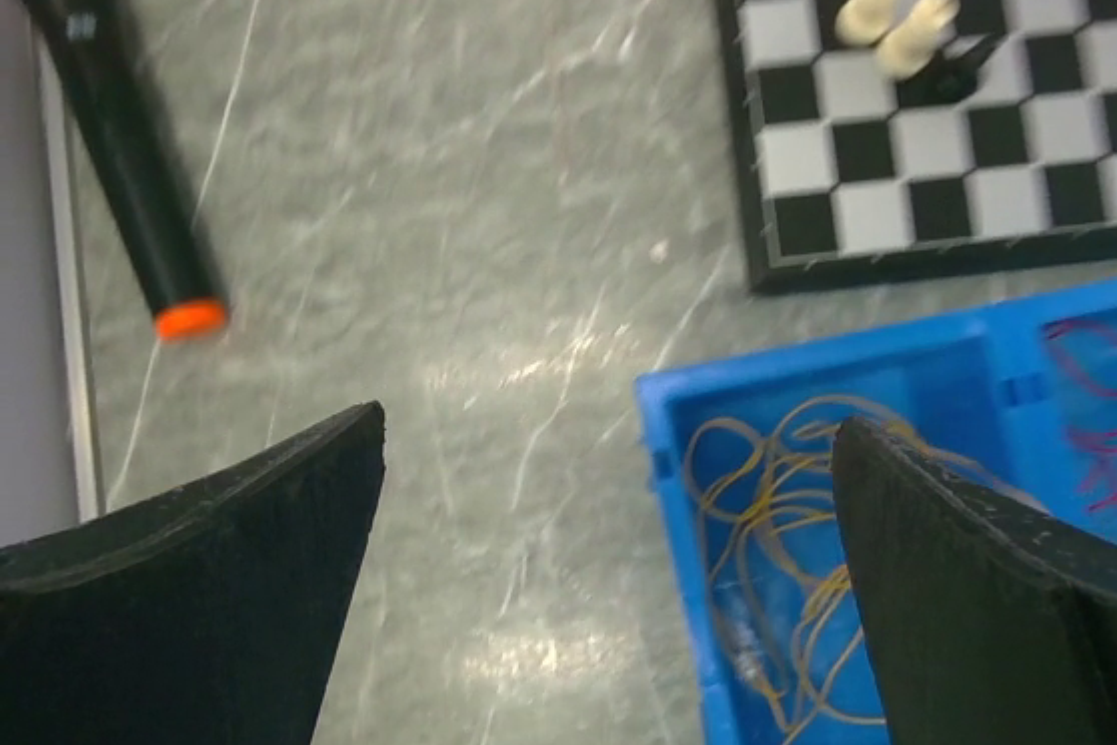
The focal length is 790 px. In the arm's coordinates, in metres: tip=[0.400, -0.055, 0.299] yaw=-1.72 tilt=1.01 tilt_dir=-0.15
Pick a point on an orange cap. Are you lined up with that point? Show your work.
Orange cap: pixel (193, 319)
Spot straight below the gripper: (634, 429)
Gap right in the picture ≈ -0.232 m
Gap up in the picture ≈ 0.055 m
Picture right, in the arm's axes = (cos(yaw), sin(yaw)) = (cos(-1.72), sin(-1.72)) = (-0.149, -0.989)
Picture up, in the arm's axes = (-sin(yaw), cos(yaw)) = (0.989, -0.149)
Move = gap right * picture right + gap up * picture up = -0.232 * (-0.149, -0.989) + 0.055 * (0.989, -0.149) = (0.089, 0.221) m
New position = tip + move = (0.400, -0.055) + (0.089, 0.221) = (0.489, 0.166) m
Distance to move = sqrt(0.089^2 + 0.221^2) = 0.238 m
Lined up (within 0.02 m)? 0.238 >= 0.02, so no
